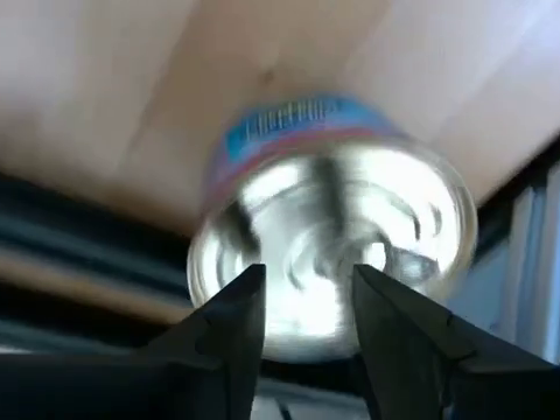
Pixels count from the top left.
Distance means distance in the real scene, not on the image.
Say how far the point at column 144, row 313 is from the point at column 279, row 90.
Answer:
4.9 inches
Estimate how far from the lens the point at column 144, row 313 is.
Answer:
7.1 inches
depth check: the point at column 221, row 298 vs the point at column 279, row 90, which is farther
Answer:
the point at column 279, row 90
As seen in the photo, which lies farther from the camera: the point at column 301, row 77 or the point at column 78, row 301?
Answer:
the point at column 78, row 301
